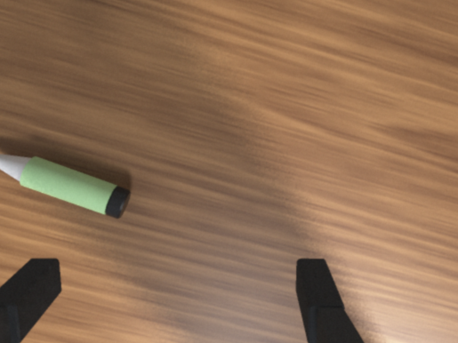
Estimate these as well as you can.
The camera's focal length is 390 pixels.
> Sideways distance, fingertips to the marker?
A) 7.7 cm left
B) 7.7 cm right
A)
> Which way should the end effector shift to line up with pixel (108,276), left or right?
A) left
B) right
A)
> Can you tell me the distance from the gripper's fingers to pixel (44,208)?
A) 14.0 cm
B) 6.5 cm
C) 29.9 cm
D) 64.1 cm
A)
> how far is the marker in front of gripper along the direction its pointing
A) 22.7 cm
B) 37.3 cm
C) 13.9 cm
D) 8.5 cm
D)
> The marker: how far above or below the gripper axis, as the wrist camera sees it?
0.6 cm up
